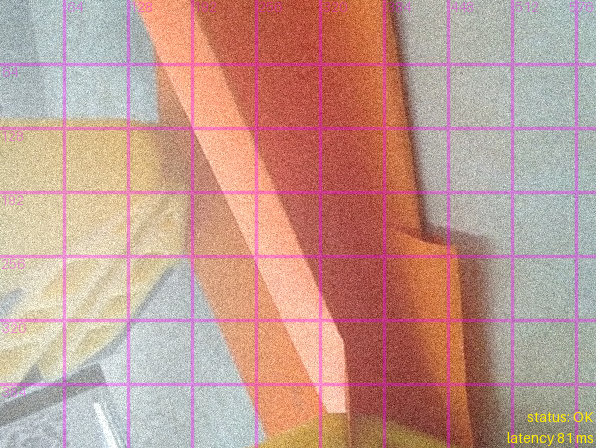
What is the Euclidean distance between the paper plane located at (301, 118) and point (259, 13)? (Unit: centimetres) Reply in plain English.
Around 1.5 centimeters, point to point.

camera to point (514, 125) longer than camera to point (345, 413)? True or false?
False.

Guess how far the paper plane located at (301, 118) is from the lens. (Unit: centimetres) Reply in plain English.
Somewhere near 8.0 centimeters.

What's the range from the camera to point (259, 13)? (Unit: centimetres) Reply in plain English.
Depth: 7.8 centimeters.

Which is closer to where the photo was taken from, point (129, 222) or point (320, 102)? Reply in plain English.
Should be point (320, 102).

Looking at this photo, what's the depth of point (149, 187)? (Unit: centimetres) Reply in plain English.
Its depth is about 11.5 centimeters.

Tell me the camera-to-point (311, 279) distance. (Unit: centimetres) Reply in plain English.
I'd say 8.5 centimeters.

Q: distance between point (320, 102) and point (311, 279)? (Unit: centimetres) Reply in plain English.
~2.5 centimeters

